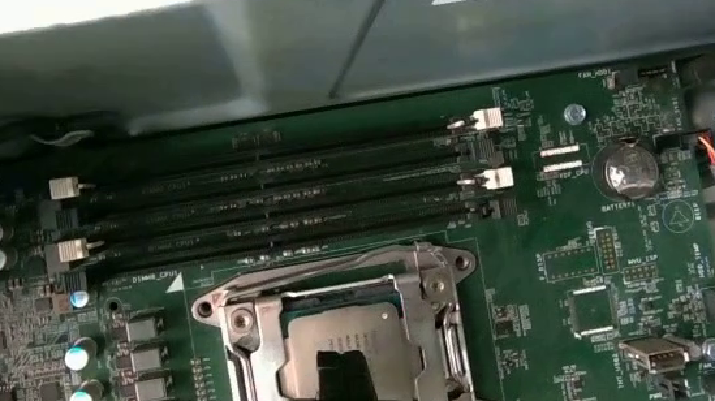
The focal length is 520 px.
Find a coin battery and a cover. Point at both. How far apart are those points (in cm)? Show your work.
Coin battery: pixel (627, 169), depth: about 18.5 cm
Cover: pixel (246, 340), depth: about 17.8 cm
Difference in the image plane: about 14.9 cm
Depth difference = 18.5 - 17.8 = 0.7 cm
Total distance = sqrt(difference in the image plane^2 + depth difference^2) = sqrt(14.9^2 + 0.7^2) = 14.9 cm
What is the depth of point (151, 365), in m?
0.175
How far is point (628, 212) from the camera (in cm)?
19.1
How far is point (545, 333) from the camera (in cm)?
18.7
